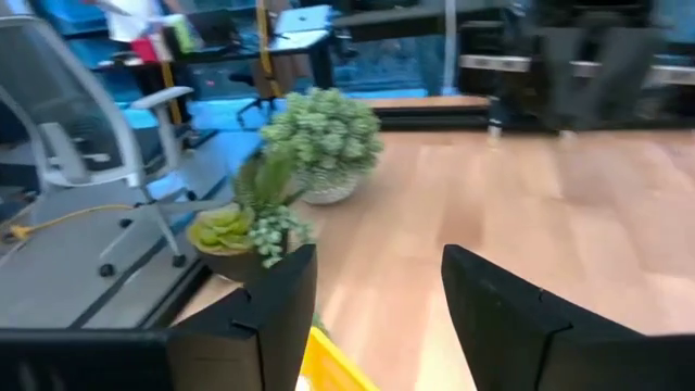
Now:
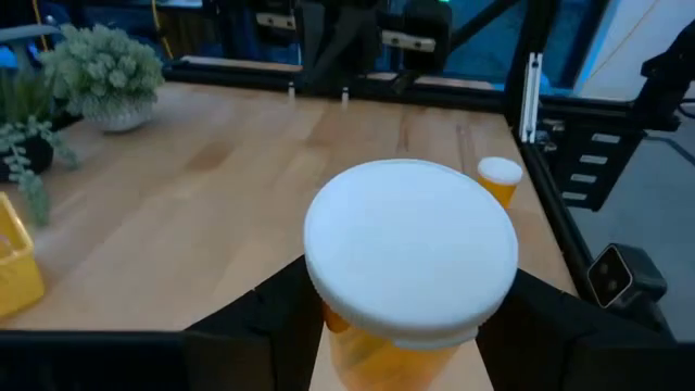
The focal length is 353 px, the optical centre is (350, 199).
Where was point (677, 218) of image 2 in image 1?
out of view
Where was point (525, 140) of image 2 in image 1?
out of view
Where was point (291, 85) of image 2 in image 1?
[494, 123]
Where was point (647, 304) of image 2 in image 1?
out of view
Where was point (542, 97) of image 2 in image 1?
out of view
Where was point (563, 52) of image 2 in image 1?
out of view
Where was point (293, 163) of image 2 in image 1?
[577, 234]
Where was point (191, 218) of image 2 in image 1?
hidden
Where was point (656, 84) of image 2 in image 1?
out of view
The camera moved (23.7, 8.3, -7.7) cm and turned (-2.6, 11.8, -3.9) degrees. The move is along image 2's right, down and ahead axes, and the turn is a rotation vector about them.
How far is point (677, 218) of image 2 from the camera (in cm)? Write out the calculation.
Match in image 1: out of view, so can't triangulate
Depth ≈ 175.2 cm
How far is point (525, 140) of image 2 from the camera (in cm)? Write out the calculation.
Match in image 1: out of view, so can't triangulate
Depth ≈ 56.9 cm
